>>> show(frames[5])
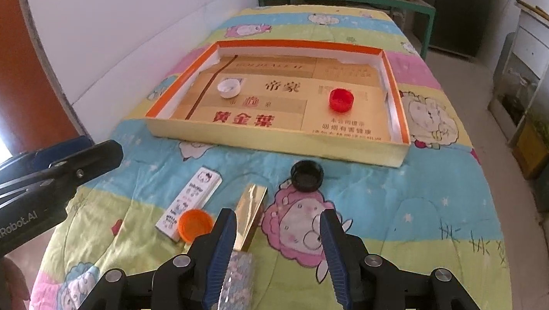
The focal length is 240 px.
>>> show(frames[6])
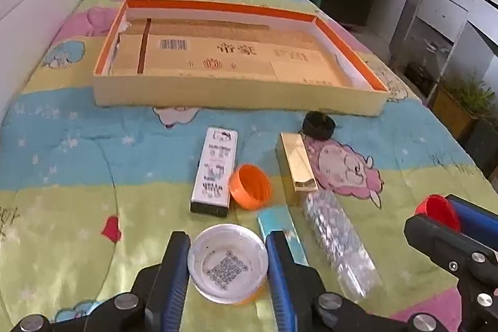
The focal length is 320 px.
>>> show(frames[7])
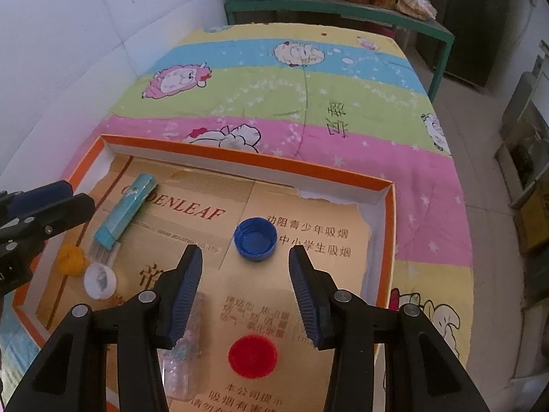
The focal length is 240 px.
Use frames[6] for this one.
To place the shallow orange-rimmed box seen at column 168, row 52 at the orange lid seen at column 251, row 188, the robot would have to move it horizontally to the right in the image.
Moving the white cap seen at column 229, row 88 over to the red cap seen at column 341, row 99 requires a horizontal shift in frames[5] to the right.
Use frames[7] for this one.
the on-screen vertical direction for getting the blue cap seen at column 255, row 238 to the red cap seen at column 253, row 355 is down
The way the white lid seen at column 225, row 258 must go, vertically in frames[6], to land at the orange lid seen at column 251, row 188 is up.
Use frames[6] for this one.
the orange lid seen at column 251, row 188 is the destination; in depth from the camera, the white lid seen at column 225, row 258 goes farther
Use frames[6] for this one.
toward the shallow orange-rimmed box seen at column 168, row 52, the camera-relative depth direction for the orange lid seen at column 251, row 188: farther
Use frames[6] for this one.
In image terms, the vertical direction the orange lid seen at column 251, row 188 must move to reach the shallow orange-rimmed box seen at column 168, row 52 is up.
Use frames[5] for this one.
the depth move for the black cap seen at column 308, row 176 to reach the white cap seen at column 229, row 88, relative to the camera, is farther
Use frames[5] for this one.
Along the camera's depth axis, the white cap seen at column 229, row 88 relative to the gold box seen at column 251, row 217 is farther.
